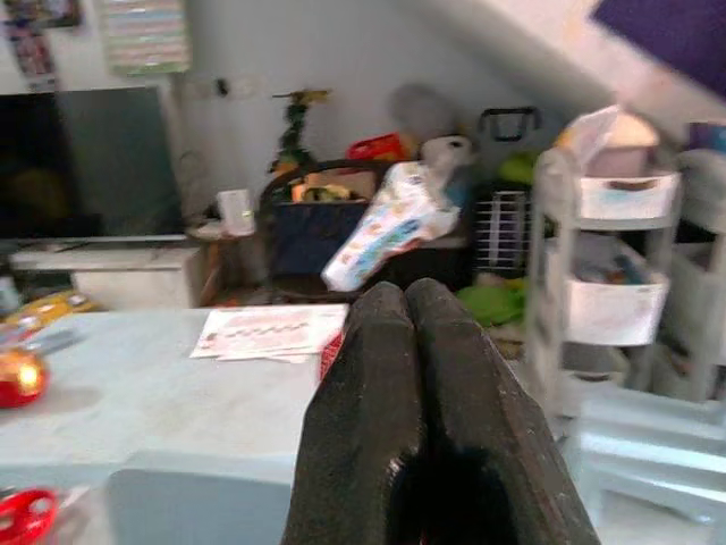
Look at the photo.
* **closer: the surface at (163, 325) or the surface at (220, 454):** the surface at (220, 454)
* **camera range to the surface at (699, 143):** 107.5 centimetres
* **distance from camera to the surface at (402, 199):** 126.2 centimetres
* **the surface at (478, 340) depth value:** 7.1 centimetres
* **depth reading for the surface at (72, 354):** 94.6 centimetres
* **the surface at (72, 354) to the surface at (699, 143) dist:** 147.8 centimetres
